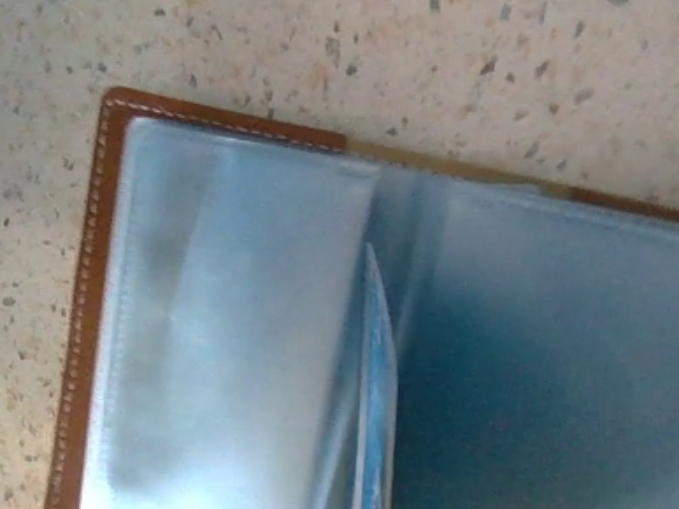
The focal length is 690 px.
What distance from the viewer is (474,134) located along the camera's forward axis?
121 millimetres

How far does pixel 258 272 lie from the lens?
0.425ft

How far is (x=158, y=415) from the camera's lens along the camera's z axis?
5.60 inches

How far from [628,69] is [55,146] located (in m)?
0.127

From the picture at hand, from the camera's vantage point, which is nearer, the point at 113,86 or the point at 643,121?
the point at 643,121

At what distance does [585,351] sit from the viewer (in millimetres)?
104

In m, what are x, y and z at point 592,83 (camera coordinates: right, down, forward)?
(0.041, -0.027, 0.112)

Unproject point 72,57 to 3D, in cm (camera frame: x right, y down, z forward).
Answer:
(-6.1, -4.5, 16.5)

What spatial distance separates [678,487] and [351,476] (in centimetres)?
5.4

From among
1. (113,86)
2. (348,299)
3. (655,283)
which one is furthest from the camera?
(113,86)

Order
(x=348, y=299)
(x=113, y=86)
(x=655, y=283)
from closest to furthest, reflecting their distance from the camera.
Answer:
(x=655, y=283) → (x=348, y=299) → (x=113, y=86)

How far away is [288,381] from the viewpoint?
0.126 meters

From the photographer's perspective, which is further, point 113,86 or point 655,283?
point 113,86

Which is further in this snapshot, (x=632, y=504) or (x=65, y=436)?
(x=65, y=436)

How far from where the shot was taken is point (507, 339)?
109 millimetres

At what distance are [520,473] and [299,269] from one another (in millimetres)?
52

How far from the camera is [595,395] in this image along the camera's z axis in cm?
10.3

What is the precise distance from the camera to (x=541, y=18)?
0.379 feet

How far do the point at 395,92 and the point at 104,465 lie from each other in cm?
10.0

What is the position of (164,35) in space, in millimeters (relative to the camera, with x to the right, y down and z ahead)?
(-37, -46, 152)

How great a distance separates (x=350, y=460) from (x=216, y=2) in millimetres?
95

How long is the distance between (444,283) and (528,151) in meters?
0.027

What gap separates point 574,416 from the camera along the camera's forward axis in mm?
104
